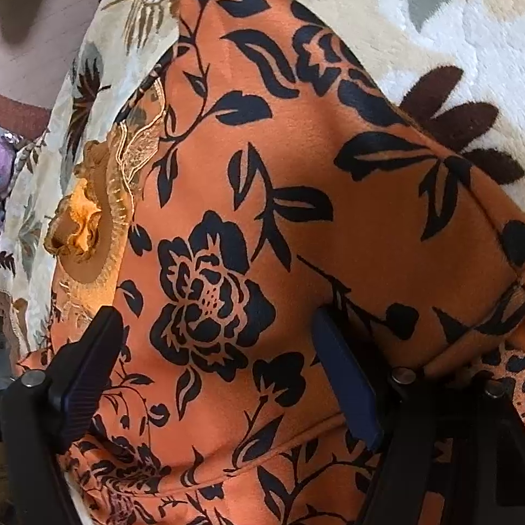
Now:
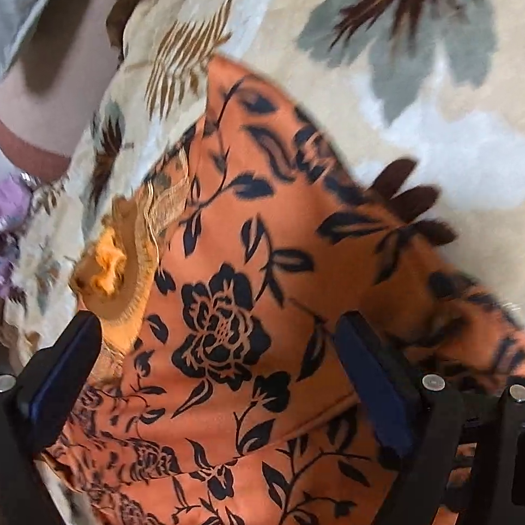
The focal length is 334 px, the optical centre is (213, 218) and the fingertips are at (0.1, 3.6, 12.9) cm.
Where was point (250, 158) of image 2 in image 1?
[237, 72]
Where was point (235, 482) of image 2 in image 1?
[225, 483]
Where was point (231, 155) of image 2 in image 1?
[213, 71]
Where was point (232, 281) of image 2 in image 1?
[218, 234]
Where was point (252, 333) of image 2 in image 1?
[249, 303]
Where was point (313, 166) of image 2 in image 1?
[323, 72]
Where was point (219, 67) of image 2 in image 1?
out of view
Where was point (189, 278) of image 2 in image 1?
[166, 232]
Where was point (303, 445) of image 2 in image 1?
[310, 450]
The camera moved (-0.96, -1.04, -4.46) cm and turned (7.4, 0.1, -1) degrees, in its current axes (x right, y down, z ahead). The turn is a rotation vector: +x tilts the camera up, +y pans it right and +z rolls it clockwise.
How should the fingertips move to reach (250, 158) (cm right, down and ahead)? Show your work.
Same point in image 1: (237, 72)
Lens distortion: too large to triangulate
Depth by eye: about 18.0 cm
Right of the camera = (x - centre x) * depth / focal length = (250 - 213) * 18.0 / 334 = 2.0 cm
Down from the camera = (y - centre y) * depth / focal length = (158 - 218) * 18.0 / 334 = -3.2 cm
From the fingertips = (right, down, depth) - fingertips = (2.0, -3.2, 18.0) - (0.1, 3.6, 12.9) = (1.9, -6.8, 5.1) cm
Between the fingers? no
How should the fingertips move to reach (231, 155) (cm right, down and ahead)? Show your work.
Same point in image 1: (213, 71)
Lens distortion: too large to triangulate
Depth by eye: about 19.0 cm
Right of the camera = (x - centre x) * depth / focal length = (231 - 213) * 19.0 / 334 = 1.0 cm
Down from the camera = (y - centre y) * depth / focal length = (155 - 218) * 19.0 / 334 = -3.6 cm
From the fingertips = (right, down, depth) - fingertips = (1.0, -3.6, 19.0) - (0.1, 3.6, 12.9) = (0.9, -7.2, 6.1) cm
Between the fingers? no
